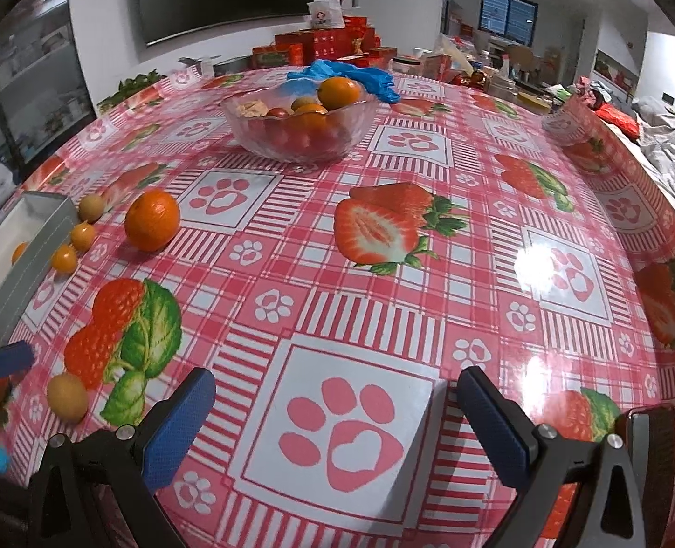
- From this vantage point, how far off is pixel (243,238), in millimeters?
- 166 millimeters
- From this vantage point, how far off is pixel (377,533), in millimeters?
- 72 millimeters
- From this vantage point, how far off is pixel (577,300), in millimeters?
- 137 millimeters
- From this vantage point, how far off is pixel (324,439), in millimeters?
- 97 millimeters
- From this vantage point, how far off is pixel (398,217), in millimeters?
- 176 millimeters
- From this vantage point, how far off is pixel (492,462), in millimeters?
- 68 millimeters
